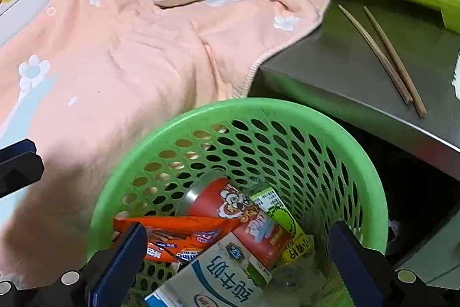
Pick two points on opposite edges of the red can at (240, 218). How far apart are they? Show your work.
Actual span ≈ 11.8 cm
Endpoints: (190, 188), (285, 245)
Apparent span = √((285 - 190)² + (245 - 188)²) = 111 px
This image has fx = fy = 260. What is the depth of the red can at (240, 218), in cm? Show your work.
Depth = focal length · actual span / apparent span = 260 · 11.8 / 111 = 27.6 cm
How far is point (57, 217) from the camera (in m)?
0.25
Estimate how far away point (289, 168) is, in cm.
32.3
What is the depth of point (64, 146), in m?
0.27
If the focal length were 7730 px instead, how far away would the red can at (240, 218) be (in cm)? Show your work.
Depth = focal length · actual span / apparent span = 7730 · 11.8 / 111 = 821.7 cm
